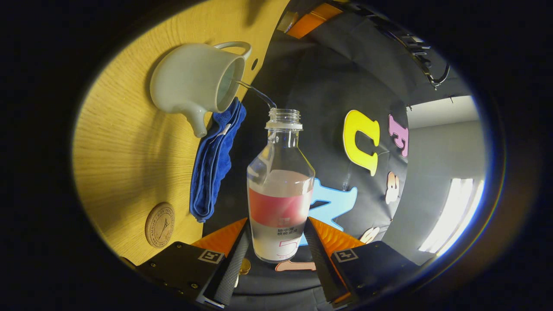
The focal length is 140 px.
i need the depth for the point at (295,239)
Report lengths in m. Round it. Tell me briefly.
The point at (295,239) appears at a camera distance of 0.12 metres.

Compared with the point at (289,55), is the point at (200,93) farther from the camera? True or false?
False

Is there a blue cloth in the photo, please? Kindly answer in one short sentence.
Yes, there is a blue cloth in the photo.

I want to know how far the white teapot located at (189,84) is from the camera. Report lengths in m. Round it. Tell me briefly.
The white teapot located at (189,84) has a depth from the camera of 0.07 metres.

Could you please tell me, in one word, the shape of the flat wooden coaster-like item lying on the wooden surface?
Round

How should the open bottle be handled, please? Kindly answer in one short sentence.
Please keep it upright and grip it gently so that nothing spills.

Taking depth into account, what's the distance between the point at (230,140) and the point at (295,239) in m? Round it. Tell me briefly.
The distance of the point at (230,140) from the point at (295,239) is about 0.34 metres.

